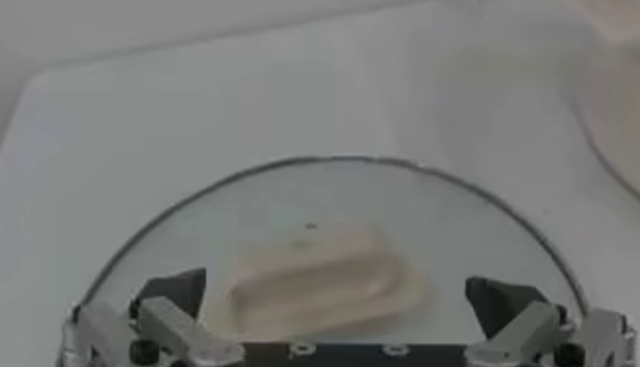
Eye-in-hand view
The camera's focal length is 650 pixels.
Pick the farther one: the spot at (28, 307) or the spot at (364, 248). spot at (28, 307)
What depth does the camera see the spot at (619, 214) at in centimeters? Leave out the unit. 39.0
I want to know how far the spot at (497, 260) is from the camera. (in centimeters) Leave out the unit. 37.2
Pick the farther one: the spot at (377, 289) or the spot at (110, 118). spot at (110, 118)
Can you tell how far the spot at (450, 89) is from the camera in centimeters? Leave out the unit. 49.8
How far is the spot at (497, 260) from the spot at (28, 307) in centimeters? Leave out the unit. 27.9
